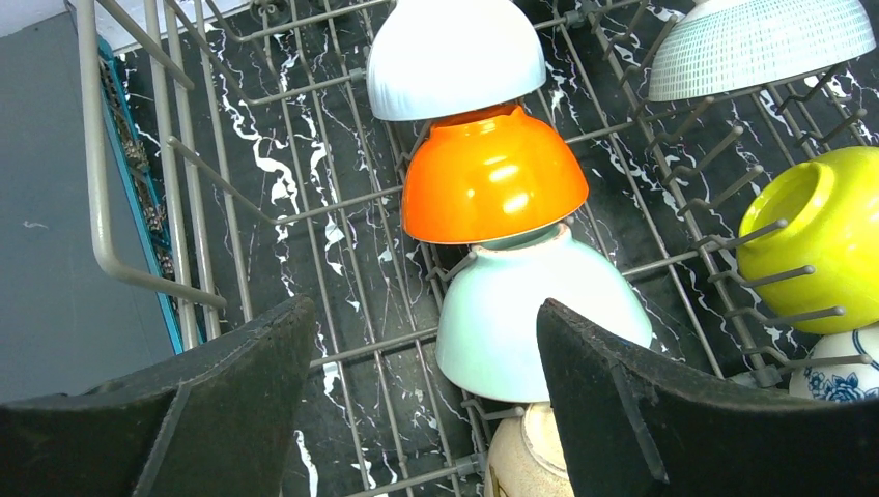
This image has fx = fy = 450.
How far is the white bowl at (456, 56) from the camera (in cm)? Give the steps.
Physical size ≈ 10.6 cm
Opposite edges: (368, 60), (543, 60)
Size in the image = 543 − 368 = 175 px
Depth = focal length × physical size ÷ size in the image = 450 × 10.6 ÷ 175 = 27.3 cm
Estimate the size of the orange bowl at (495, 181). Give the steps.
Physical size ≈ 10.1 cm
Opposite edges: (403, 194), (572, 154)
Size in the image = √((572 − 403)² + (194 − 154)²) = 174 px
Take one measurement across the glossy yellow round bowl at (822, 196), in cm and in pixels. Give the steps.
Physical size ≈ 9.6 cm
Opposite edges: (807, 162), (807, 331)
Size in the image = 331 − 162 = 169 px
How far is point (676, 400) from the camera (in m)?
0.067
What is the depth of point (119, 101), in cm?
39.0
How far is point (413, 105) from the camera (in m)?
0.254
